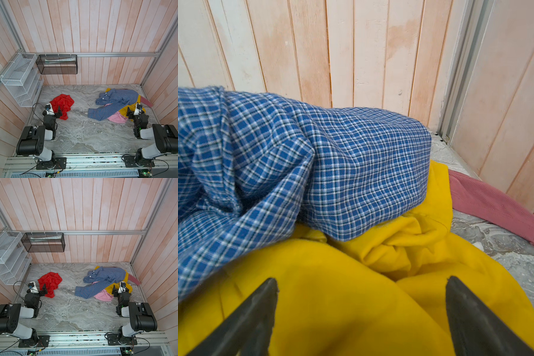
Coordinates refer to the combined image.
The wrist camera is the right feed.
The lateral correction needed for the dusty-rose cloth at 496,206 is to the right.
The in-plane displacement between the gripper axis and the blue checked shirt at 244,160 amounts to six centimetres to the left and four centimetres up.
